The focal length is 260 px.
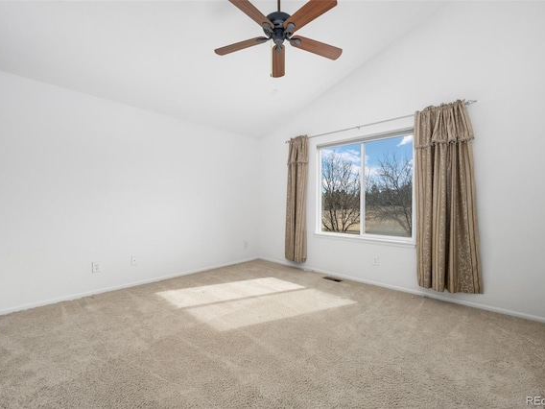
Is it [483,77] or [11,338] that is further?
[483,77]

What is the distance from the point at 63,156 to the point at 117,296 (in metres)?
1.71

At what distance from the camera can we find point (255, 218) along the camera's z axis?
5.18 m

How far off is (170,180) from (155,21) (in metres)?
2.04

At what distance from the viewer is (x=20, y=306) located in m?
2.73

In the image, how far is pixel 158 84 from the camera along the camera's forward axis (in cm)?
322

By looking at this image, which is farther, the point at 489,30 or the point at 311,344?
the point at 489,30

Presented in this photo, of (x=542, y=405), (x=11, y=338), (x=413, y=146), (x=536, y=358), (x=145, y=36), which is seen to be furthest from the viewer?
(x=413, y=146)

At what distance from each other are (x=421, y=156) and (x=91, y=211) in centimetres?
402

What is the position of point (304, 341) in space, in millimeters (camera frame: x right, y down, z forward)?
(269, 1124, 2108)

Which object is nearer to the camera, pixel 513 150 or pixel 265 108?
pixel 513 150

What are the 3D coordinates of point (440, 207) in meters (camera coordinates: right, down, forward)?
(1.89, 0.04, 2.82)

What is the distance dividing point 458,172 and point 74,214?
438cm

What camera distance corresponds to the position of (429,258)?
2.94 metres

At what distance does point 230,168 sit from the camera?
472 cm

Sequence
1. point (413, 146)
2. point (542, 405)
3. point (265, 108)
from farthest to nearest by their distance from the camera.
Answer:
point (265, 108) → point (413, 146) → point (542, 405)

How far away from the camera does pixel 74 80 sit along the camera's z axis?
9.57ft

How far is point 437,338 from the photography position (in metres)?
2.12

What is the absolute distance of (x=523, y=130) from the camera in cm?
247

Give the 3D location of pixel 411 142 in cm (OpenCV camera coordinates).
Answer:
(185, -82, 337)

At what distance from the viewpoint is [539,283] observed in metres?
2.40

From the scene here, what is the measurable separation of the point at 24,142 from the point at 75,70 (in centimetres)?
92

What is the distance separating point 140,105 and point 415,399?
415 cm
